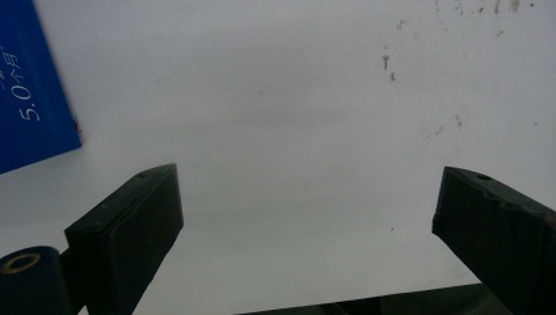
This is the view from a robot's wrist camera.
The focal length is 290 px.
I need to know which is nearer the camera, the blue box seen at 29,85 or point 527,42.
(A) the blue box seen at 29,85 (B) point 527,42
(A)
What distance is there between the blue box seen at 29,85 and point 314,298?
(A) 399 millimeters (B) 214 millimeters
(B)
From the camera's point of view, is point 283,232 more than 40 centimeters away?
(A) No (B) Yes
(A)
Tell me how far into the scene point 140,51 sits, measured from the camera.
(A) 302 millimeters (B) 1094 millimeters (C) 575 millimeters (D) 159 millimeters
(D)
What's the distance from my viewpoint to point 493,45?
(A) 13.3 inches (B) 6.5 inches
(B)
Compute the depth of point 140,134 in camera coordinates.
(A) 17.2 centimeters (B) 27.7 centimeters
(A)
